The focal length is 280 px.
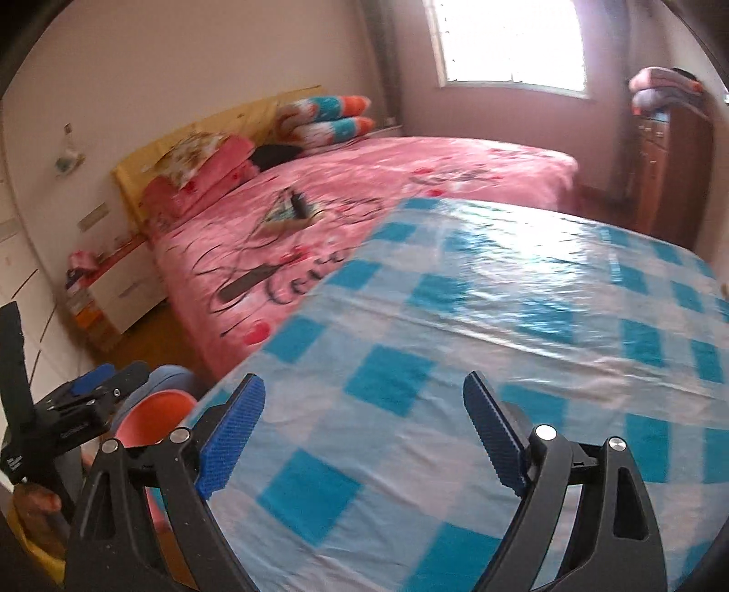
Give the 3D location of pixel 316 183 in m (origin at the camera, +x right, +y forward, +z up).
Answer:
(-0.208, 1.075, 0.489)

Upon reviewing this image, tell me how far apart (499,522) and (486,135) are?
2.776 metres

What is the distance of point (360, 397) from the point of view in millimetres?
207

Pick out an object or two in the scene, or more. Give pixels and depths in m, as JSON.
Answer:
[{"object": "bin", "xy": [155, 419], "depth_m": 0.325}, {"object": "blue-and-white checked tablecloth", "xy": [501, 319], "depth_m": 0.237}]

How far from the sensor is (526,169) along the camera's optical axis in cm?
83.8

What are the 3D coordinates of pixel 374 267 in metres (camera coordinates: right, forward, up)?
(0.008, 0.340, 0.041)

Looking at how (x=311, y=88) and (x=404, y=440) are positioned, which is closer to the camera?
(x=404, y=440)

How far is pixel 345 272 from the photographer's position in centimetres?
34.4

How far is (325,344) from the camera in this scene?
0.842 ft

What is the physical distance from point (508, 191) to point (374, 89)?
265.7 centimetres

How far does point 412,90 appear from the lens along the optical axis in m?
2.256

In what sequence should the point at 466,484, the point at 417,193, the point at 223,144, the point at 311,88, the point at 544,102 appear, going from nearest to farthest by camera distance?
the point at 466,484 < the point at 417,193 < the point at 223,144 < the point at 544,102 < the point at 311,88

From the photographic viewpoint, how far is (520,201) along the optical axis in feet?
2.066

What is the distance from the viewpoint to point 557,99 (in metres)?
1.432

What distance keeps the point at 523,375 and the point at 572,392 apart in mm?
45

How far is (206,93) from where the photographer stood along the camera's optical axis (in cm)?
140.1

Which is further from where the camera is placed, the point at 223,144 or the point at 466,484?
the point at 223,144

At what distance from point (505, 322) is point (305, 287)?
1.201 ft
